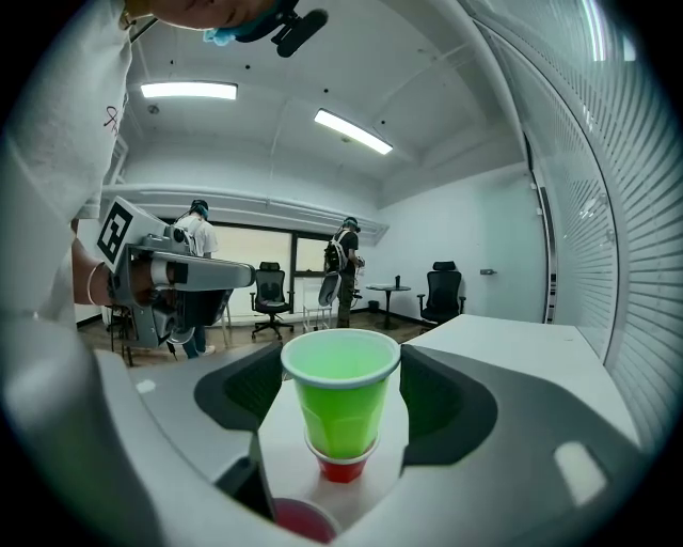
Tell me the distance between the camera and the surface at (282, 252). Round it.
Answer:
It's 326 cm away.
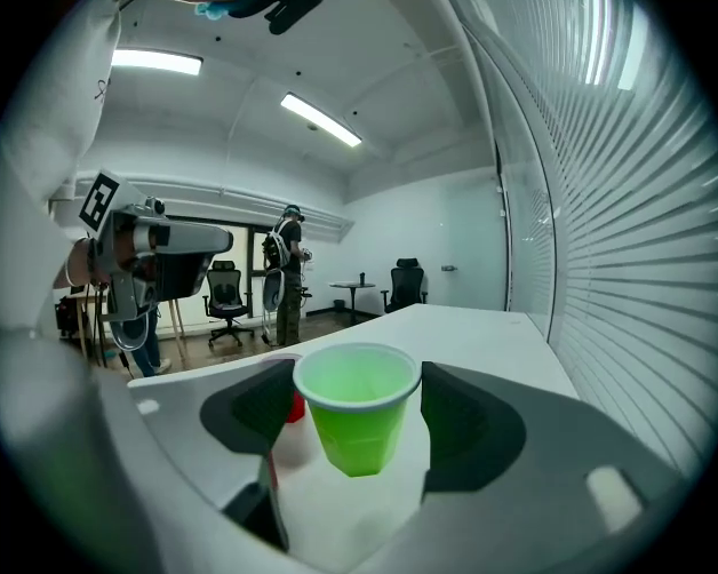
Tell me the distance between the camera and the surface at (438, 241). Round it.
Answer:
It's 256 cm away.
